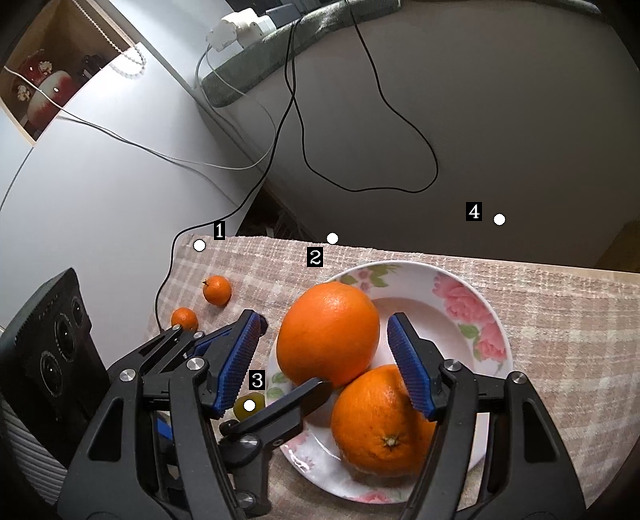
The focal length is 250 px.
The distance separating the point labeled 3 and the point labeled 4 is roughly 0.575 m.
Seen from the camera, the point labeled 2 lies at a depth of 0.831 m.
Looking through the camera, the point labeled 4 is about 0.448 m away.
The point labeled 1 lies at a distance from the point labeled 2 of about 0.506 m.
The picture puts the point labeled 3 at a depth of 0.180 m.
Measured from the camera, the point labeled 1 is 0.393 m away.
